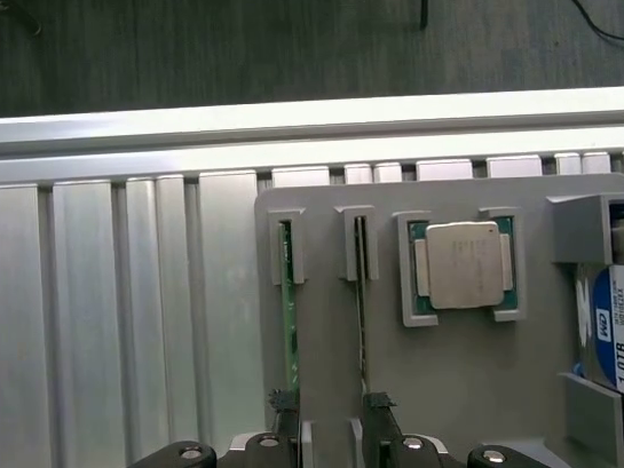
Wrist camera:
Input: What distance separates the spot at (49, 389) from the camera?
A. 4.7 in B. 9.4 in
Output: B
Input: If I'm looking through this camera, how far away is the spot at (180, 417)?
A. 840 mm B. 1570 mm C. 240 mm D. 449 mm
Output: C
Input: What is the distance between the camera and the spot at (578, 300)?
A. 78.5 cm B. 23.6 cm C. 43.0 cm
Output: B
